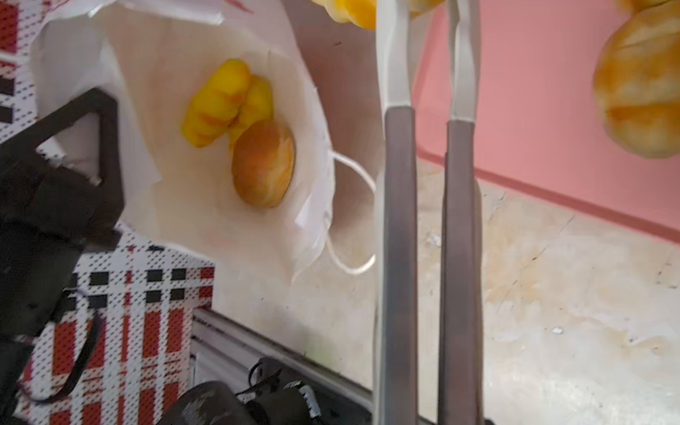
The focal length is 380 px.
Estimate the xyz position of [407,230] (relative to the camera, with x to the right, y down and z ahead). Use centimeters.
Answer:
(1.4, 0.4, 7.8)

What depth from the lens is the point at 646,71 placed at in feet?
0.603

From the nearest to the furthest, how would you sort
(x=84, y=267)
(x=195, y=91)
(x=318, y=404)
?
(x=195, y=91) → (x=318, y=404) → (x=84, y=267)

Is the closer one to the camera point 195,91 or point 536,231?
point 536,231

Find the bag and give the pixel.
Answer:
(198, 46)

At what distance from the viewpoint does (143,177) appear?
1.091 ft

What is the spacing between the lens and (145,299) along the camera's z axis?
655mm

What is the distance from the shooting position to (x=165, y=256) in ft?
2.199

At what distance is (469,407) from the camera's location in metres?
0.066

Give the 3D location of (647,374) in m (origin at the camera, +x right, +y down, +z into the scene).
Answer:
(0.199, 0.099, 0.208)

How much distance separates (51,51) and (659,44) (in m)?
0.361

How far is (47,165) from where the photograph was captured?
0.897ft

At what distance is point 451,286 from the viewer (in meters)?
0.073

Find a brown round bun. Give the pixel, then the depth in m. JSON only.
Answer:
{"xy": [263, 171], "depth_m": 0.410}

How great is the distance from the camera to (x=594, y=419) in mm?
230

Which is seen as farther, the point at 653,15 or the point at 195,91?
the point at 195,91

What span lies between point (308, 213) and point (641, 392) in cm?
30.6

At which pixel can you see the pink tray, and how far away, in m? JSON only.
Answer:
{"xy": [517, 75], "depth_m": 0.287}

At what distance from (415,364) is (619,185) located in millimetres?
237

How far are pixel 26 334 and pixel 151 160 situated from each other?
0.134m

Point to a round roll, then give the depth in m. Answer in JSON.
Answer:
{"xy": [666, 75], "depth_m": 0.176}
